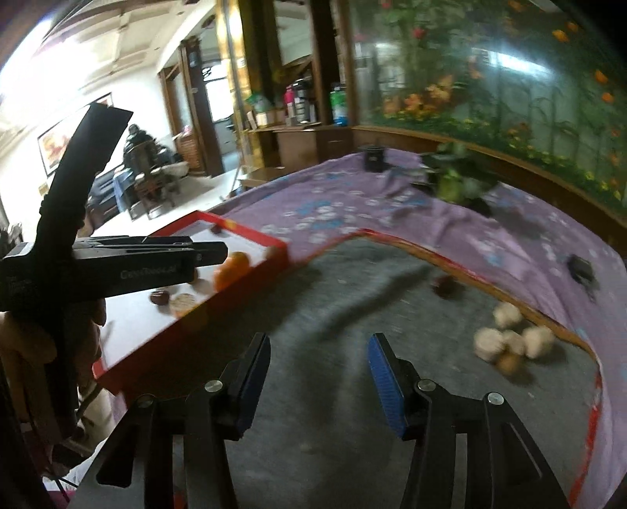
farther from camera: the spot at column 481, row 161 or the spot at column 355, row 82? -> the spot at column 355, row 82
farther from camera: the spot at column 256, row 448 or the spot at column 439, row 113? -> the spot at column 439, row 113
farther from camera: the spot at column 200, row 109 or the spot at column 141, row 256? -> the spot at column 200, row 109
